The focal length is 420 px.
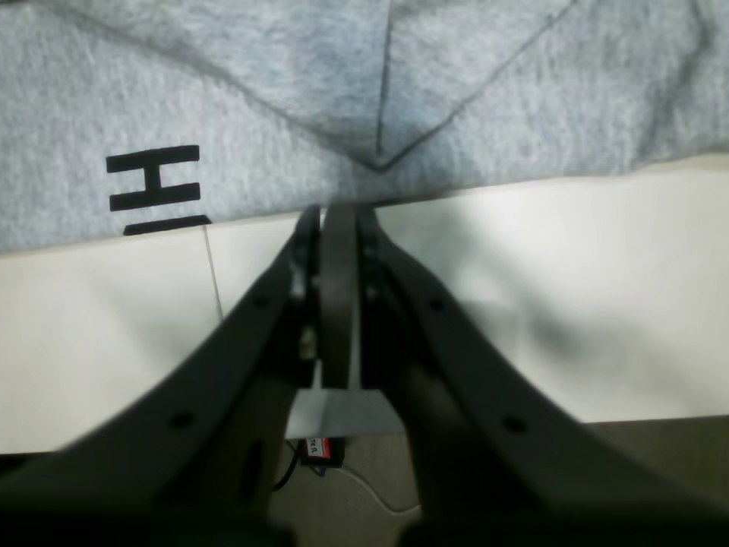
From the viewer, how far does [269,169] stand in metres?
0.132

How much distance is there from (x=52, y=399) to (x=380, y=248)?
151mm

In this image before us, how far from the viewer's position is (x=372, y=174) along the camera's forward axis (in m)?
0.129

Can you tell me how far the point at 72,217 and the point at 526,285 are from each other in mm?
154

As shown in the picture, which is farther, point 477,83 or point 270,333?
point 477,83

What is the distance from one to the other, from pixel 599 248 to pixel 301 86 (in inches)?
3.97

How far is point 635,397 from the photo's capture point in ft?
0.449

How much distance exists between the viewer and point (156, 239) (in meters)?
0.142

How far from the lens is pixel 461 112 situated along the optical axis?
122mm

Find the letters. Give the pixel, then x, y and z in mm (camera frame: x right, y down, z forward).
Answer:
(155,186), at (-70, -29, 136)

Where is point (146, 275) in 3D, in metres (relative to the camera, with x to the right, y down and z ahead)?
(-0.078, 0.001, 0.145)

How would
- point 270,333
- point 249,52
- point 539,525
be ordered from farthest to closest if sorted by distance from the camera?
point 249,52 > point 270,333 > point 539,525

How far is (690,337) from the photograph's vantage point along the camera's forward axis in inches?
5.18

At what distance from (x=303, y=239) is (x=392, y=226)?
4.4cm

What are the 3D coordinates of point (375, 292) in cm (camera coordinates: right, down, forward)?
(0.2, 0.4, 8.8)

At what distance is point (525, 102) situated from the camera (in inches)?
4.76

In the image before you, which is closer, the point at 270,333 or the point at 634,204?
the point at 270,333

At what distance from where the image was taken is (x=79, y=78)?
0.133m
